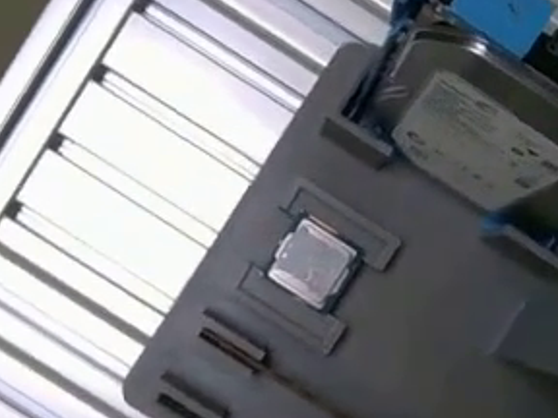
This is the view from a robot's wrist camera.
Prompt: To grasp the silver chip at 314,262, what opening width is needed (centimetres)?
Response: Best guess: 3.6 cm.

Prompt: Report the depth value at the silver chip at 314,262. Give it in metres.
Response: Looks like 0.358 m.

